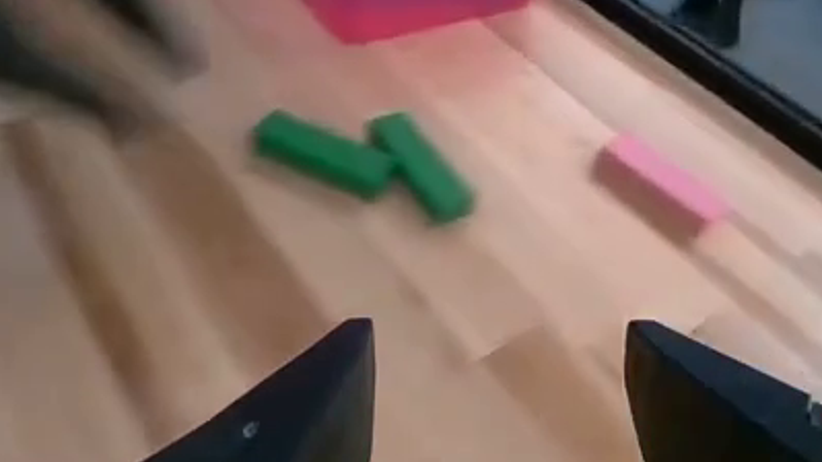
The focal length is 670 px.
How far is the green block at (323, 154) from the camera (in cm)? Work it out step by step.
Physical size ≈ 7.7 cm
Edge pixels: (256, 126), (387, 181)
Apparent size = √((387 − 256)² + (181 − 126)²) = 142 px
Depth = focal length × physical size ÷ apparent size = 670 × 7.7 ÷ 142 = 36.3 cm
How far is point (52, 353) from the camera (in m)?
0.27
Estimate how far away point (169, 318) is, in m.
0.29
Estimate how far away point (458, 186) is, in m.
0.35
